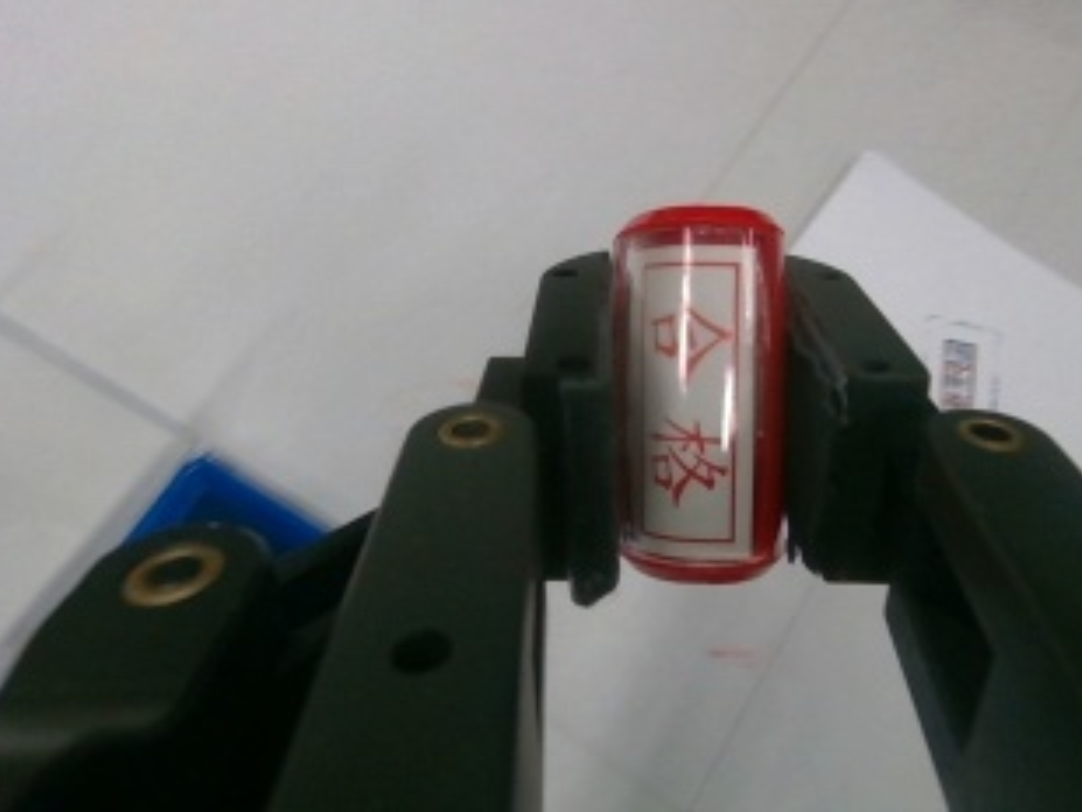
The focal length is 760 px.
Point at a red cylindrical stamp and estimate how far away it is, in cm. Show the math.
Position in the image: (702, 292)
Edge pixels: (698, 208), (698, 579)
Apparent size = 579 - 208 = 371 px
Actual size: about 4.7 cm
Distance = focal length * actual size / apparent size = 760 * 4.7 / 371 = 9.6 cm
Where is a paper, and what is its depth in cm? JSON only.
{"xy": [1031, 351], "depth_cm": 24.1}
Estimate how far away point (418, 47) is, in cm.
27.3
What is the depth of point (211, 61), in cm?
26.6
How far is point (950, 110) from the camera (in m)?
0.276
